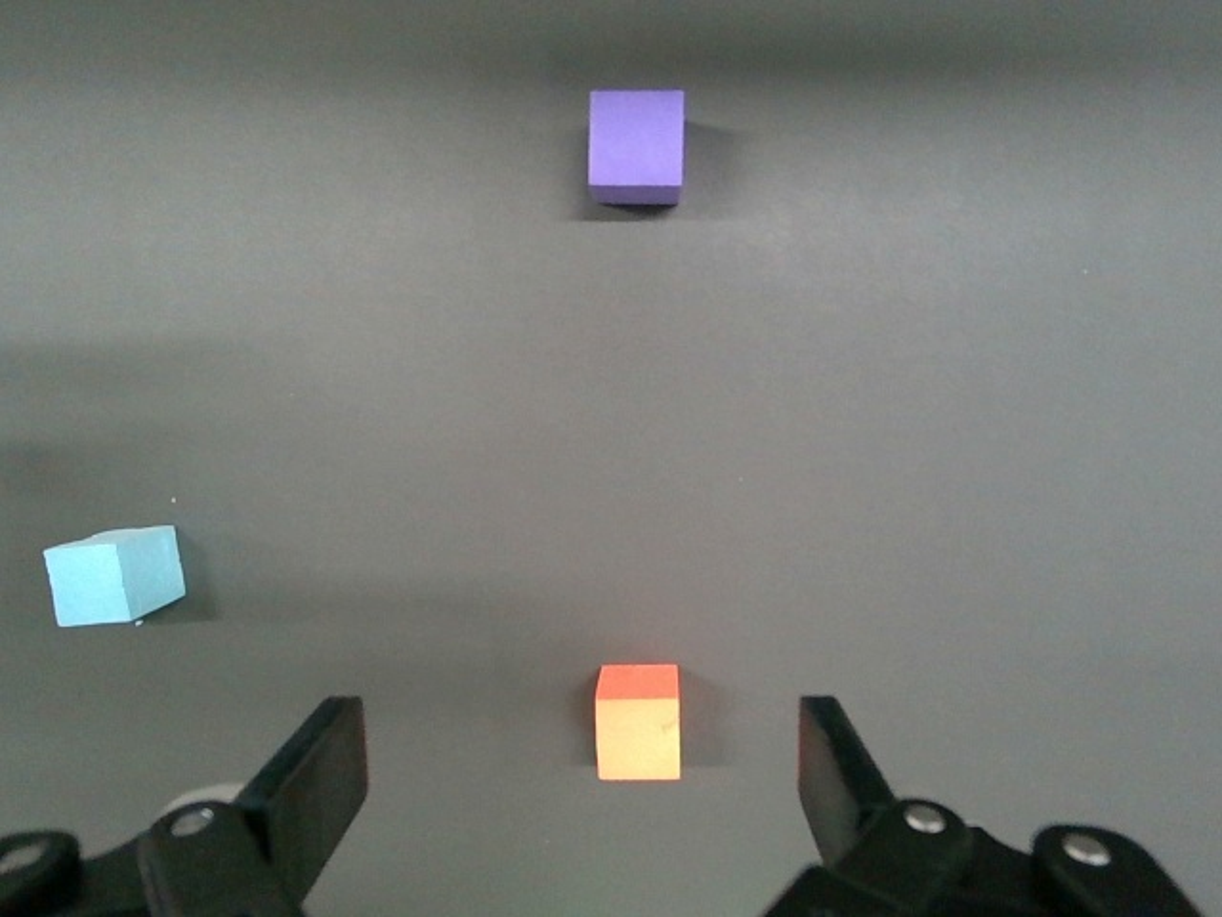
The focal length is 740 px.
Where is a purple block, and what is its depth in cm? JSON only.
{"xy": [634, 146], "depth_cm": 48.3}
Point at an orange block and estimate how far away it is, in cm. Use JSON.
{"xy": [640, 719], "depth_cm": 53.4}
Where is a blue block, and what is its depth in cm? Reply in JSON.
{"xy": [115, 575], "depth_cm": 53.7}
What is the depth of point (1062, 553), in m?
0.556
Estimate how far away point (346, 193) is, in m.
0.550
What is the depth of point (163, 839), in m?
0.102
